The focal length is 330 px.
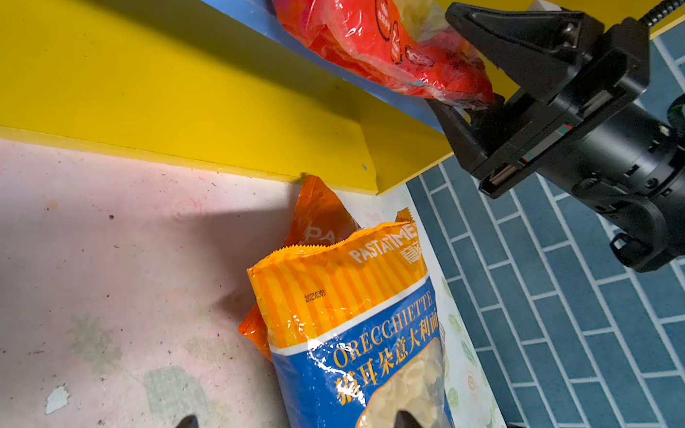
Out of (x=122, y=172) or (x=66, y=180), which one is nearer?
(x=66, y=180)

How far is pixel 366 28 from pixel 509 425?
67.0cm

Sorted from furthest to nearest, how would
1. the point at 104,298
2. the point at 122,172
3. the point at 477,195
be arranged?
the point at 477,195 → the point at 122,172 → the point at 104,298

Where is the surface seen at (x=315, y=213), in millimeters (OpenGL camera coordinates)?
(-29, -1, -316)

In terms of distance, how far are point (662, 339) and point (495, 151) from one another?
46.9 cm

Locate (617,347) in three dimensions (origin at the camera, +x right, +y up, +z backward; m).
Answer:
(0.386, -0.180, -0.520)

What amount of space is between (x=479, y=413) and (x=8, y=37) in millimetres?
635

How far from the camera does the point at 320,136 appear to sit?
424 millimetres

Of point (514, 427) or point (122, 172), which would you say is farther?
point (514, 427)

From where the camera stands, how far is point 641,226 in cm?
21.0

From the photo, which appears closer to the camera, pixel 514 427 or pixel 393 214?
pixel 393 214

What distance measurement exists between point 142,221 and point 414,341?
0.729 ft

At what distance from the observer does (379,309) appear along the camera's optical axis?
0.778 ft

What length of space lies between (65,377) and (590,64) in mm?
319

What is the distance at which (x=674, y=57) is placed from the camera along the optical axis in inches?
19.02

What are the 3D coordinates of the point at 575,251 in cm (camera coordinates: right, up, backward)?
(34.1, -5.5, -54.3)

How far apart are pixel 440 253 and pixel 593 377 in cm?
27.4

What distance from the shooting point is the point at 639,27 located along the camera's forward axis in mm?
202

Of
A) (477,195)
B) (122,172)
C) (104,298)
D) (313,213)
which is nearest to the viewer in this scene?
(104,298)

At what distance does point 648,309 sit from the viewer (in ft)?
1.644

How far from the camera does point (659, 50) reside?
48.9cm

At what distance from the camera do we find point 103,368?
6.56 inches

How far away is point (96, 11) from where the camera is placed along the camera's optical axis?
0.793 ft
